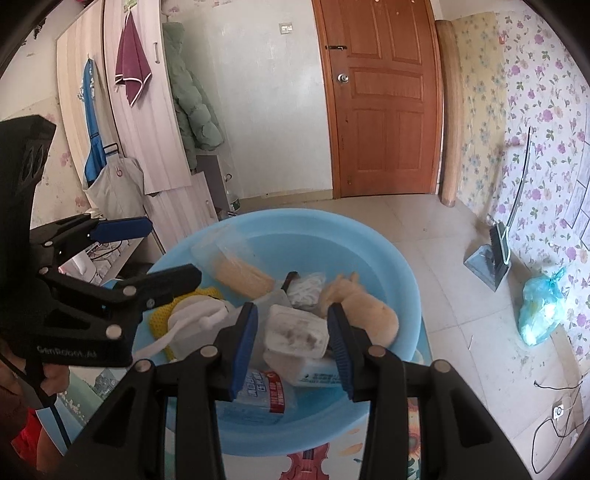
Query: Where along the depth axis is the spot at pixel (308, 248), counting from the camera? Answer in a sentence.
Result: The spot at pixel (308, 248) sits about 25.8 cm away.
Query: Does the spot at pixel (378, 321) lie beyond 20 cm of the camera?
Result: No
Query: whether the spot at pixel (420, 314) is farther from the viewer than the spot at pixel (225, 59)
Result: No
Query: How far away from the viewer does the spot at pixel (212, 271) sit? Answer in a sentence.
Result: I'd estimate 25.4 cm.
